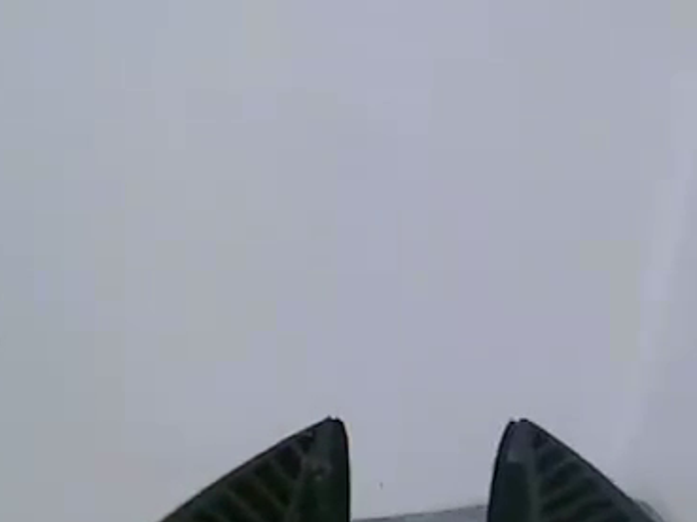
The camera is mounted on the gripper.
the white wall near 268,103 depth estimate (inches) ... 16.9
camera-to-point 379,277 distance (inches) ... 19.2
estimated 3D distance, point 156,449 to the white wall near 268,103 (inches) ... 7.9
point 243,12 distance to camera (inches) ... 16.2
